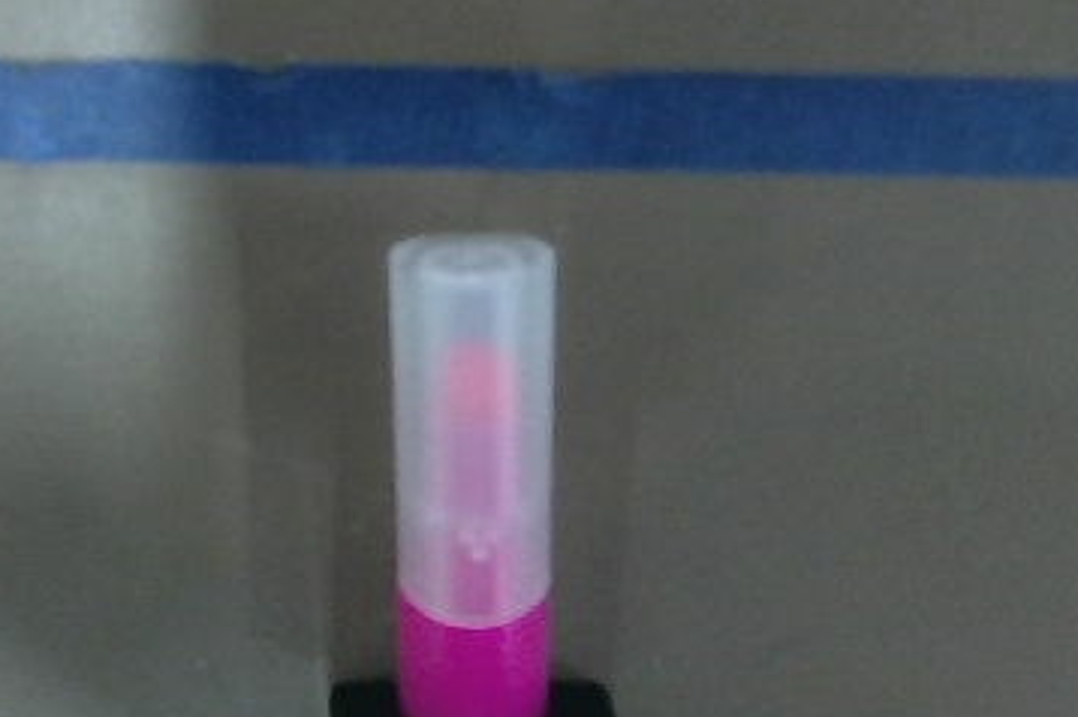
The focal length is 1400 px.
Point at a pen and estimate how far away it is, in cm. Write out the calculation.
Location: (468, 293)
Endpoints: (398, 611), (546, 611)
Apparent span = 546 − 398 = 148 px
Real span ≈ 1.5 cm
Distance from the camera = focal length × real span ÷ apparent span = 1400 × 1.5 ÷ 148 = 14.2 cm
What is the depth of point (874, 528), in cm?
15.1
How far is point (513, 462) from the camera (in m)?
0.14
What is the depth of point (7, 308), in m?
0.14
